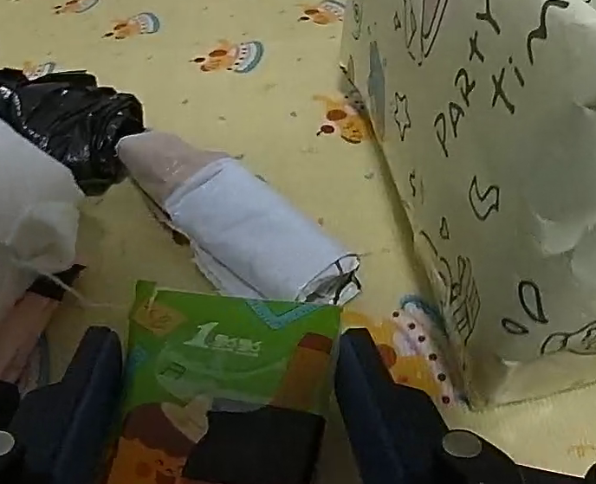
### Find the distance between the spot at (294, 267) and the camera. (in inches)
5.6 inches

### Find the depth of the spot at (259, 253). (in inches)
5.9 inches

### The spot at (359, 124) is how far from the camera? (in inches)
8.6 inches

